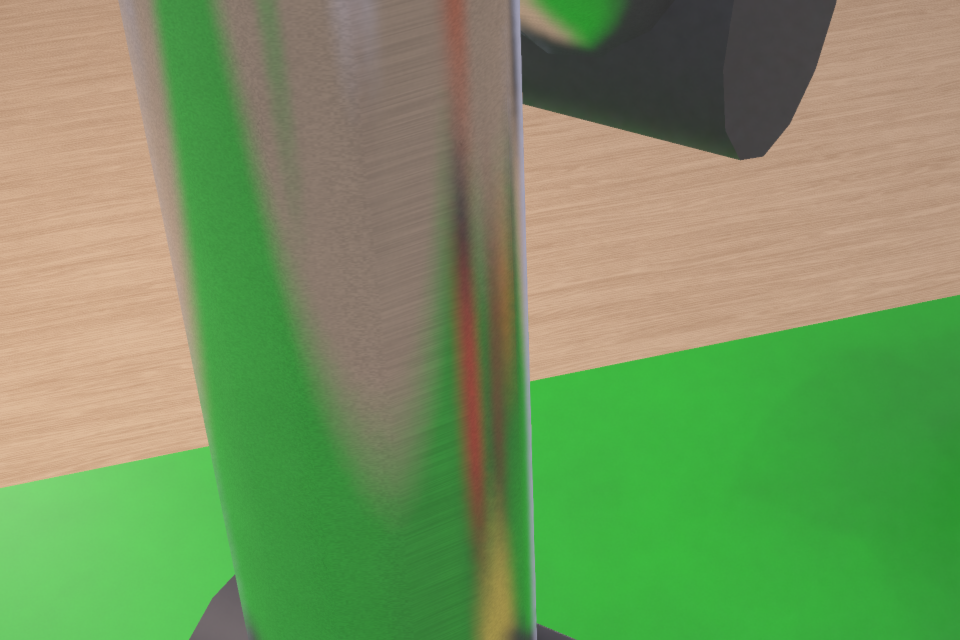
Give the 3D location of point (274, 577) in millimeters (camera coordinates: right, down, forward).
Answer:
(-49, 62, 369)

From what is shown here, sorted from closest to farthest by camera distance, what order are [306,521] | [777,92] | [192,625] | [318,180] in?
[318,180] < [306,521] < [777,92] < [192,625]

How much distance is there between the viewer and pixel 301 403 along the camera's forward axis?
32.7 centimetres

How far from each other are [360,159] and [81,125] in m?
2.079

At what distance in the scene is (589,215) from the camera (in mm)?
2040

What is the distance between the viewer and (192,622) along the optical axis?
2.112ft

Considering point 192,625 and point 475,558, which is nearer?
point 475,558

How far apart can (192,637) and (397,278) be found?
18.3 centimetres

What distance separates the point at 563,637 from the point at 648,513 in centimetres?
24.5

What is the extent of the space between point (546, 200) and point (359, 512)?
1.741 meters

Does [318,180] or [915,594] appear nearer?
[318,180]

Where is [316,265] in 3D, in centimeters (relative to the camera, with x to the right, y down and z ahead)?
(-3.2, -1.1, 30.4)

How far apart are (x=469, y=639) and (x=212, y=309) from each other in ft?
0.381

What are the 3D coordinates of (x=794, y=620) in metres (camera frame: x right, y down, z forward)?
(0.130, 0.124, 0.635)

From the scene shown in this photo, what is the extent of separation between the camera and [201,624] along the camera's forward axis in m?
0.448

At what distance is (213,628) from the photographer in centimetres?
44.7

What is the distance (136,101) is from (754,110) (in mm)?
1963

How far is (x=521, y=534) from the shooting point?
0.385 meters

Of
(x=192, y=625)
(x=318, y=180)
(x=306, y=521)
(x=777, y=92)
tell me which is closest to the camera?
(x=318, y=180)

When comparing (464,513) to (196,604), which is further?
(196,604)

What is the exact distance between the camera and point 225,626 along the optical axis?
17.56 inches

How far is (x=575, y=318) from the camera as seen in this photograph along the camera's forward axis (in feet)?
6.103

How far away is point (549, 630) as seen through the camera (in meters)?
0.450
